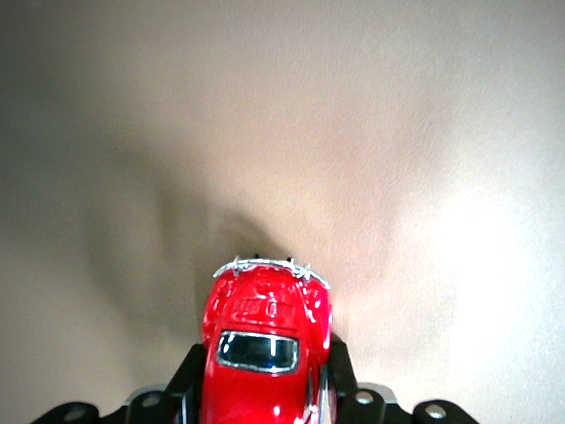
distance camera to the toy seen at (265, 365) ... 120 mm.
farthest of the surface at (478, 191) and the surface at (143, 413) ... The surface at (478, 191).
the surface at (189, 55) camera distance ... 139 mm.
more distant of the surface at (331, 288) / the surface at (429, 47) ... The surface at (331, 288).
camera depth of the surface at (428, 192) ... 136 mm.
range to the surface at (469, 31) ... 121 mm.
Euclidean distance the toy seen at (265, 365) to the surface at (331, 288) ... 43 mm.
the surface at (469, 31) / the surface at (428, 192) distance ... 52 mm.
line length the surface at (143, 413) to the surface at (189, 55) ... 114 mm.
